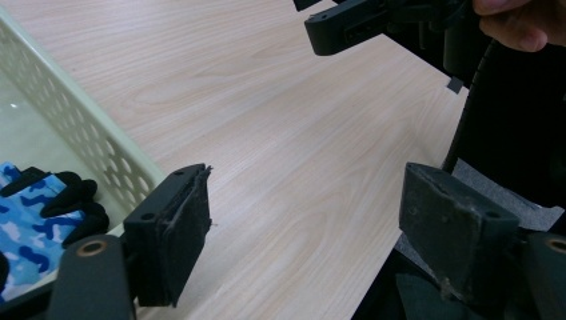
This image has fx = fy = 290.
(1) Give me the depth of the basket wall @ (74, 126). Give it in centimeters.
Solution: 18.1 cm from the camera.
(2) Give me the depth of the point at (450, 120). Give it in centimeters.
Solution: 39.2 cm from the camera.
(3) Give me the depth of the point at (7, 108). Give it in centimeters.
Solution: 22.7 cm from the camera.
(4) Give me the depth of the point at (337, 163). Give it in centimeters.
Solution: 29.2 cm from the camera.
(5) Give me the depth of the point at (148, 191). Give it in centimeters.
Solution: 14.7 cm from the camera.
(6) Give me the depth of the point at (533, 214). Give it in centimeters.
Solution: 137.0 cm from the camera.
